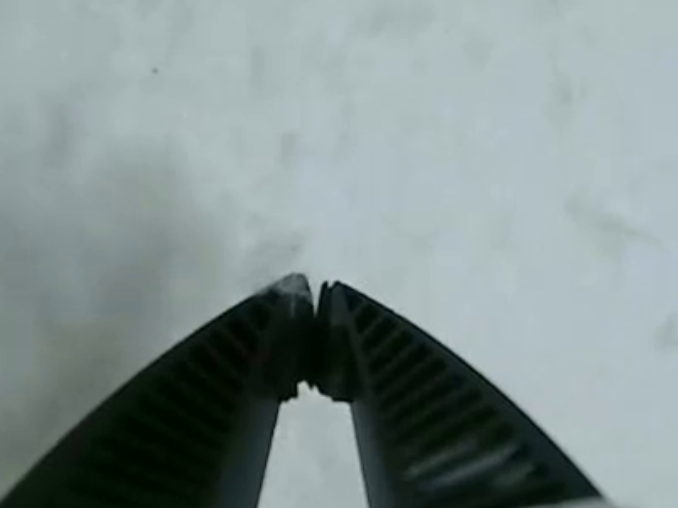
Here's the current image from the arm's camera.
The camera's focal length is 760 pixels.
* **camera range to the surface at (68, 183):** 15.5 cm
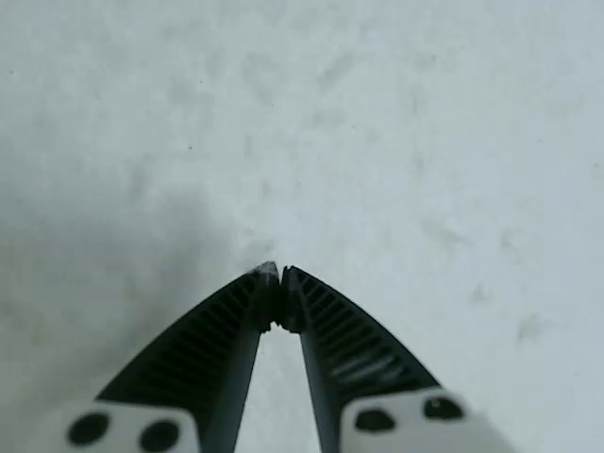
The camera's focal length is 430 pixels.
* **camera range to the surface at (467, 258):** 20.5 cm
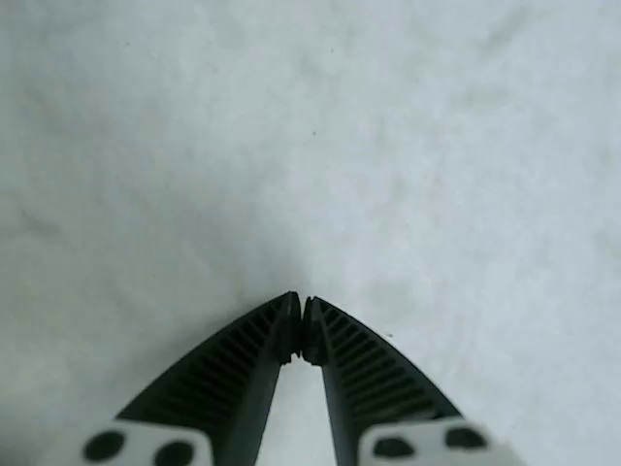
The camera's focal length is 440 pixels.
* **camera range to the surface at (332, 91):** 14.9 cm
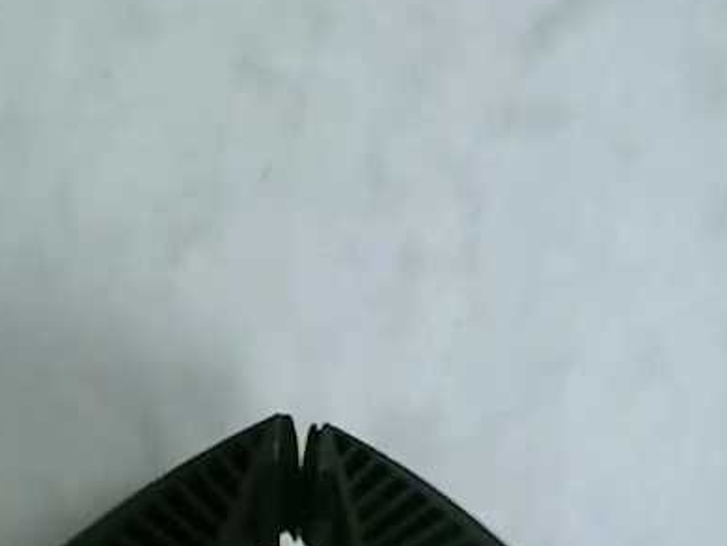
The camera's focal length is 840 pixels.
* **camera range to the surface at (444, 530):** 10.1 cm
